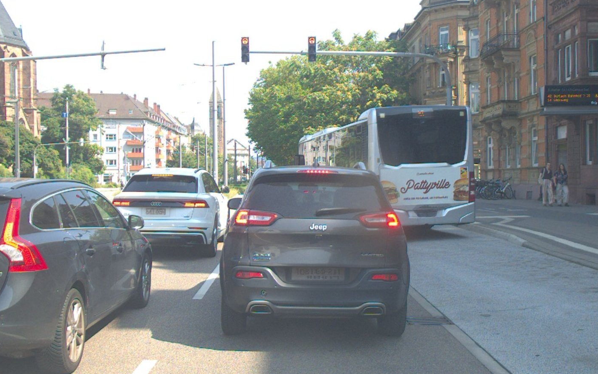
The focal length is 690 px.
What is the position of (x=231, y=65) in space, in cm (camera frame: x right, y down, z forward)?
(-440, -757, 4492)

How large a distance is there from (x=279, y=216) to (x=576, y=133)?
1114 inches

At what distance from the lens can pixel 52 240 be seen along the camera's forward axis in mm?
5003

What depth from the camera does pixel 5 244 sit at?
4.78m

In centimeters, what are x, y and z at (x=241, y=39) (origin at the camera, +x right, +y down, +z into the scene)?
(-195, -472, 2304)

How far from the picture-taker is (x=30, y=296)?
4.78m

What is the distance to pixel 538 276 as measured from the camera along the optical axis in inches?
402

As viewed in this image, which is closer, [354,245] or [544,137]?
[354,245]

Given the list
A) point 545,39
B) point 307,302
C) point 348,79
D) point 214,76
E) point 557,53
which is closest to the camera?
point 307,302

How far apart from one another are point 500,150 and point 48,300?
4078 centimetres

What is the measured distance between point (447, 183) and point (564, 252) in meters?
3.77

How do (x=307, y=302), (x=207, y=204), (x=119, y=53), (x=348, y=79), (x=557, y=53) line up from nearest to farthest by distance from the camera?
(x=307, y=302)
(x=207, y=204)
(x=119, y=53)
(x=557, y=53)
(x=348, y=79)

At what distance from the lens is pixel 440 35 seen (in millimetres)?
62158

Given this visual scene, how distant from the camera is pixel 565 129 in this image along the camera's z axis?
1330 inches

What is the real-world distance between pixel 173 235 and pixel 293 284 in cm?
664

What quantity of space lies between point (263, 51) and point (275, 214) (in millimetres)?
18016

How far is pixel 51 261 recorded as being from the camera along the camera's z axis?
4796 mm

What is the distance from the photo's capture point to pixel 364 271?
6.16 metres

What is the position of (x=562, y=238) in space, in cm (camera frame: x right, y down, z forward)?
(551, 102, 1444)

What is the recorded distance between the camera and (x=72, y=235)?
562cm

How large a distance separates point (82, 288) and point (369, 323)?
251cm

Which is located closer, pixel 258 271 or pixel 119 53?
pixel 258 271
